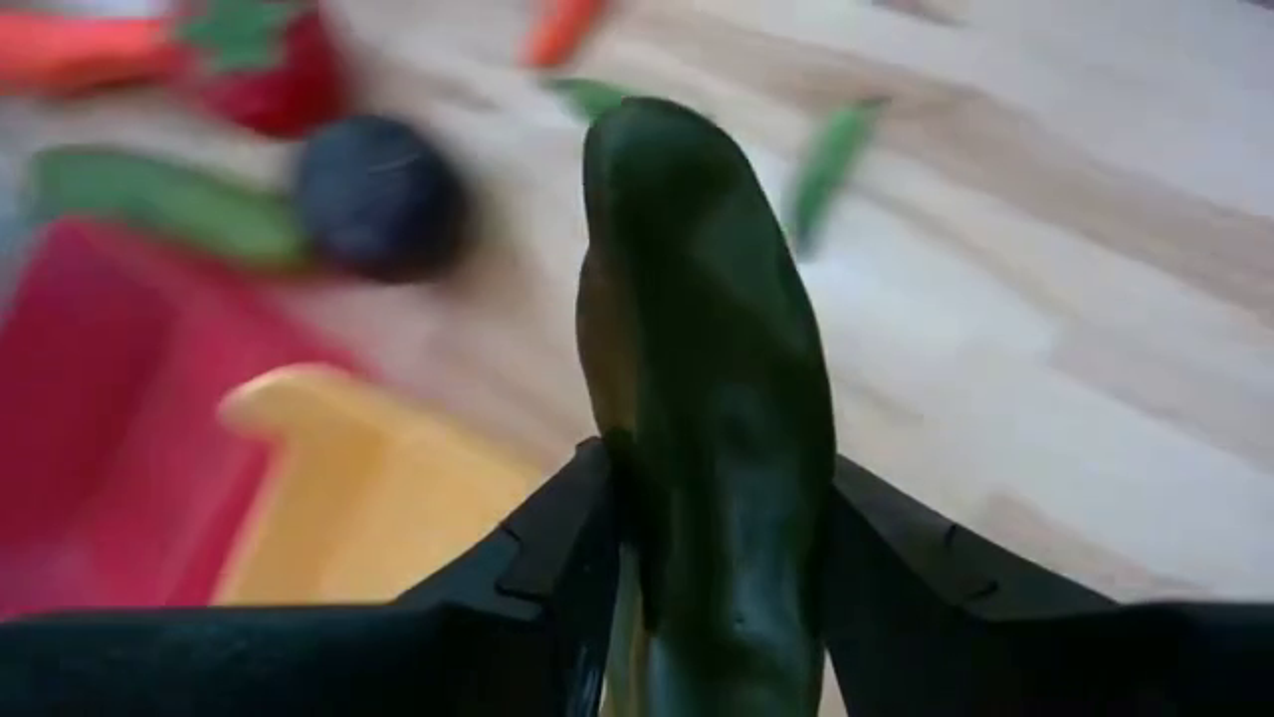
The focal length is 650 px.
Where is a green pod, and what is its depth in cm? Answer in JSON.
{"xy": [701, 347], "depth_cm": 8.4}
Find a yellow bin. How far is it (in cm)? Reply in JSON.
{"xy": [391, 488], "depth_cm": 26.8}
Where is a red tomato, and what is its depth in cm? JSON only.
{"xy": [259, 58], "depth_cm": 23.5}
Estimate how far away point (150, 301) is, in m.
0.291
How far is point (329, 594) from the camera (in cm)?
27.2
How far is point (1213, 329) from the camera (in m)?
0.200
